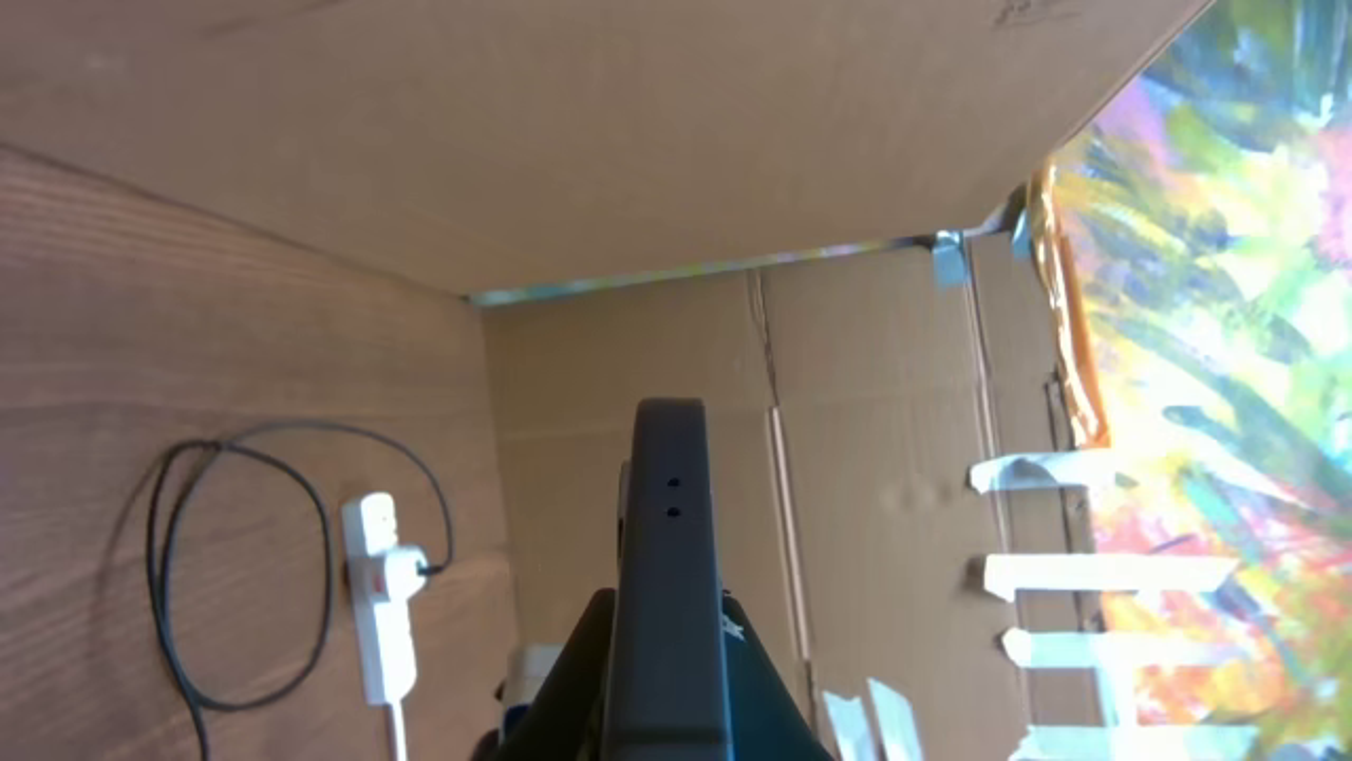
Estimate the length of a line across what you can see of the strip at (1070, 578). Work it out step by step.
Physical size ≈ 31.9 cm
Edges: (985, 578), (1224, 578)
Size in pixels = 1224 − 985 = 239 px
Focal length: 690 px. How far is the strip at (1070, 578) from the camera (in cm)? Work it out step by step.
Depth = focal length × physical size ÷ size in pixels = 690 × 31.9 ÷ 239 = 92.1 cm
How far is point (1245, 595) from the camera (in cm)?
93.4
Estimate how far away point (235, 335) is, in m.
0.57
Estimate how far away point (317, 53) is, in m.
0.38
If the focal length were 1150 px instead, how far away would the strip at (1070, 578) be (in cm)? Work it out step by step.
Depth = focal length × physical size ÷ size in pixels = 1150 × 31.9 ÷ 239 = 153.5 cm
